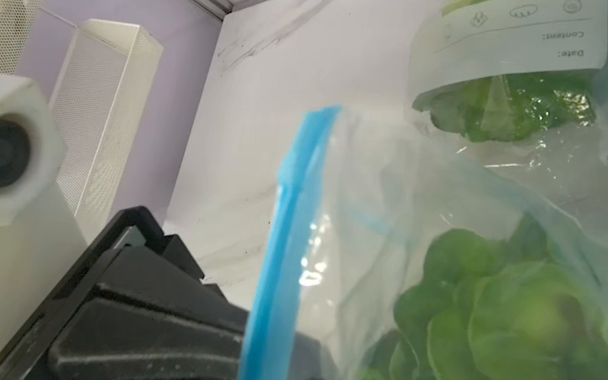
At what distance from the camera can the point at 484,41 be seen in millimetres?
309

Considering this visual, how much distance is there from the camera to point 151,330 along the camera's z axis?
0.132 m

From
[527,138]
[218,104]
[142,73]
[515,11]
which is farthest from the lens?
[218,104]

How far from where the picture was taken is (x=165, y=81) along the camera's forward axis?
746mm

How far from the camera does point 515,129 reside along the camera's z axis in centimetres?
34.8

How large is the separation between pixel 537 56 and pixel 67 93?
0.591m

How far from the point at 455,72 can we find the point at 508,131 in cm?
7.0

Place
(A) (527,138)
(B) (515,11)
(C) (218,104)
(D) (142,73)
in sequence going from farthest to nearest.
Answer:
1. (C) (218,104)
2. (D) (142,73)
3. (A) (527,138)
4. (B) (515,11)

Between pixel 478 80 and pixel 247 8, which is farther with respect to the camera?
pixel 247 8

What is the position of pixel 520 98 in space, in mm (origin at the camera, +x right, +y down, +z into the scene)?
(147, -60, 316)

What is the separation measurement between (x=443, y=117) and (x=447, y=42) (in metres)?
0.058

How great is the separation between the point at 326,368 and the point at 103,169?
50.5 cm

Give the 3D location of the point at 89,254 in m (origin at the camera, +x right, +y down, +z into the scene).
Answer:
(-0.081, 0.022, 0.155)

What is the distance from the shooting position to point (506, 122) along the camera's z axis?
34.2 cm

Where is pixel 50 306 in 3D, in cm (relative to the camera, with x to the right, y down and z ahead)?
(-8.5, 3.6, 13.7)

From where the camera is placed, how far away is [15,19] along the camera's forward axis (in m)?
0.464

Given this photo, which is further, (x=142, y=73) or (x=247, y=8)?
(x=247, y=8)

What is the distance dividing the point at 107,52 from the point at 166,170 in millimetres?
233

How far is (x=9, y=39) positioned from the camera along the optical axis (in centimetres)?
46.6

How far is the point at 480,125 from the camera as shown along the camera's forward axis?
35.1cm

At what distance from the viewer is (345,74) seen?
0.542m

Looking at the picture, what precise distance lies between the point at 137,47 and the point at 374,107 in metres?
0.324
